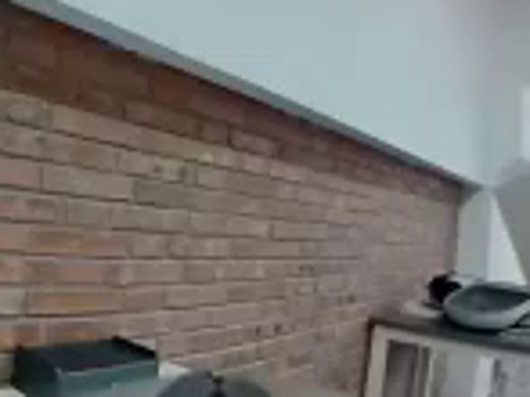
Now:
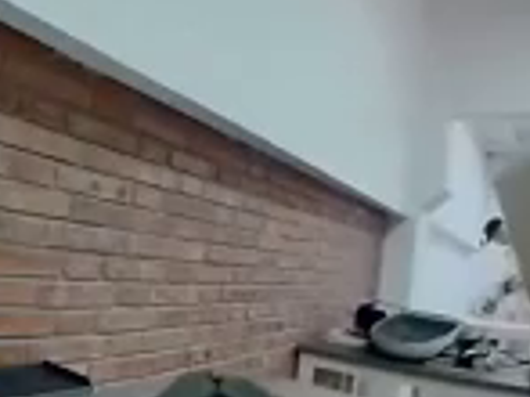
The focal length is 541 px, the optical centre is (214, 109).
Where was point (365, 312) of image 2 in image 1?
[440, 283]
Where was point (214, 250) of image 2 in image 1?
[279, 226]
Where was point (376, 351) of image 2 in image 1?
[452, 323]
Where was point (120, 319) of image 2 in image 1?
[188, 295]
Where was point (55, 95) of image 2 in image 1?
[113, 84]
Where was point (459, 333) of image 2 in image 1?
out of view
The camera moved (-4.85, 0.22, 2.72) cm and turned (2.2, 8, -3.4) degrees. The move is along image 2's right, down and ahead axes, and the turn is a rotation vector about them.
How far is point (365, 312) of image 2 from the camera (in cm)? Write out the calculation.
Match in image 1: (440, 283)
Lens distortion: too large to triangulate
Depth by eye ≈ 236.1 cm
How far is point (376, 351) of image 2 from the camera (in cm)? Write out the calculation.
Match in image 1: (452, 323)
Lens distortion: too large to triangulate
Depth by eye ≈ 212.3 cm
